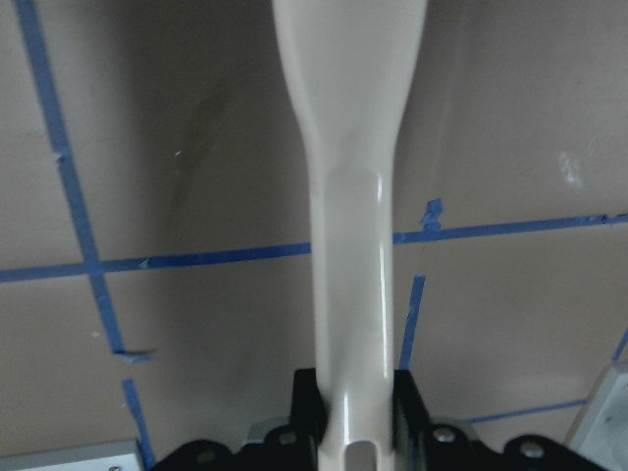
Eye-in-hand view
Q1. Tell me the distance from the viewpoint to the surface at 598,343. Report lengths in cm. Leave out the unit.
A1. 46.3

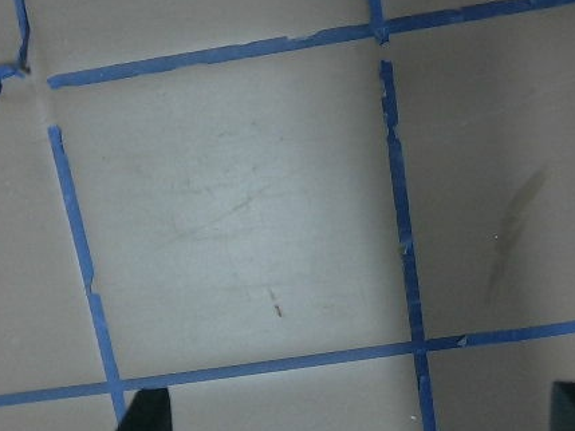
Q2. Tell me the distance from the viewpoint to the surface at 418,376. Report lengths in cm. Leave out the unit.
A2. 48.5

